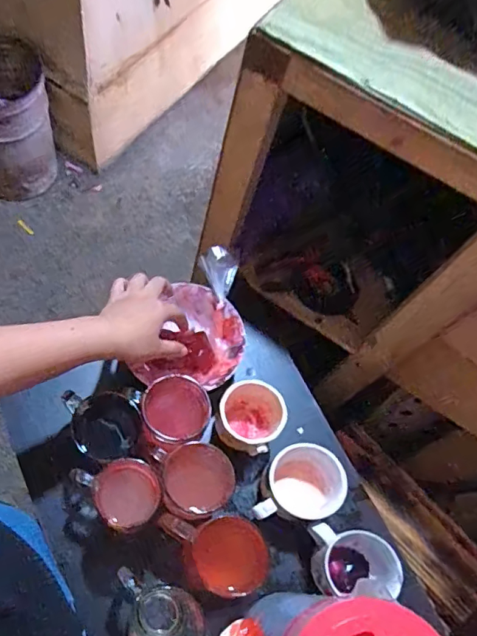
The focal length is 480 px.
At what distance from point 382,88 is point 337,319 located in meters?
0.341

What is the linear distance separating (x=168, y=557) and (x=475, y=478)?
1.969 feet

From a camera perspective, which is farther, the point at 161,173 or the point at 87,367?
the point at 161,173

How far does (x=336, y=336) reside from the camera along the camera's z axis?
78.7 centimetres

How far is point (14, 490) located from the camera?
544mm

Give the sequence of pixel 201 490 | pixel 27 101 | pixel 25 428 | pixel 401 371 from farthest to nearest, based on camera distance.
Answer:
pixel 27 101 → pixel 401 371 → pixel 25 428 → pixel 201 490

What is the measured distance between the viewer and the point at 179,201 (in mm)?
1699

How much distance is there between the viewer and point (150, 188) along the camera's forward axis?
5.560 feet

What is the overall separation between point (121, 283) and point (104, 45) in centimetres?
116.8

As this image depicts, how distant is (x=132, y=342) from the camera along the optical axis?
0.497 meters

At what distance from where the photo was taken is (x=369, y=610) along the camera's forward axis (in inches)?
14.37

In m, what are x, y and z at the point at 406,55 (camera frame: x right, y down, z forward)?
(0.137, -0.227, 0.546)

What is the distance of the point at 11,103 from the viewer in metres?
1.405

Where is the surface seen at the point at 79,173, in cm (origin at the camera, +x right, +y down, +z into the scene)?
(-55.2, -46.3, 164.6)

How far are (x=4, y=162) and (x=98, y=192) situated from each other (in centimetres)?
31.1

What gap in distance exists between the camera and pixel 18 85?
155.2 cm

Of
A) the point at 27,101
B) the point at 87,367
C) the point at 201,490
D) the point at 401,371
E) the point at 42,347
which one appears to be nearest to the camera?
the point at 42,347

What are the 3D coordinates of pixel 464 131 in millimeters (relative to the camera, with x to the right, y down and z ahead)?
(177, -146, 506)

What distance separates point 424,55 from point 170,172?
4.060ft

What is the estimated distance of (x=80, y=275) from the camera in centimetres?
163.0

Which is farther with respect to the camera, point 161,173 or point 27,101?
point 161,173

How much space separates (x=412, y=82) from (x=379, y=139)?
0.048 metres

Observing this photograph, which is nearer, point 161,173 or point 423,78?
point 423,78
